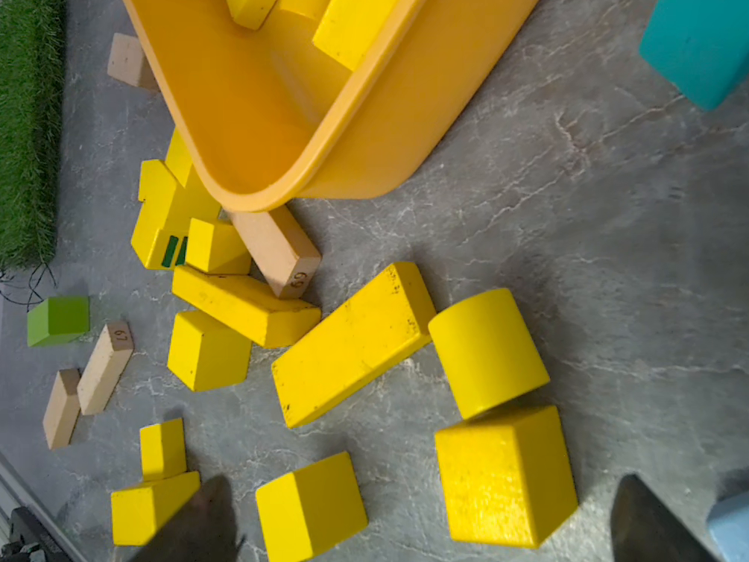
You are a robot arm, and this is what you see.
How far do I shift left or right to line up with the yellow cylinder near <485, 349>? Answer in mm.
right: 20 millimeters
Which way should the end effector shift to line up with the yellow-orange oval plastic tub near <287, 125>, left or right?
left
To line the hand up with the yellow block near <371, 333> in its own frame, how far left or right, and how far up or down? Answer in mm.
left: 19 millimeters / down: 37 millimeters
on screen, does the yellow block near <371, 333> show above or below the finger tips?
above
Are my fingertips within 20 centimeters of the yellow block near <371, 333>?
yep
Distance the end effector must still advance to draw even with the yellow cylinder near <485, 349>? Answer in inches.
2.3 inches
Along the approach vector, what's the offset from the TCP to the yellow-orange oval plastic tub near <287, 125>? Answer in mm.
166 millimeters
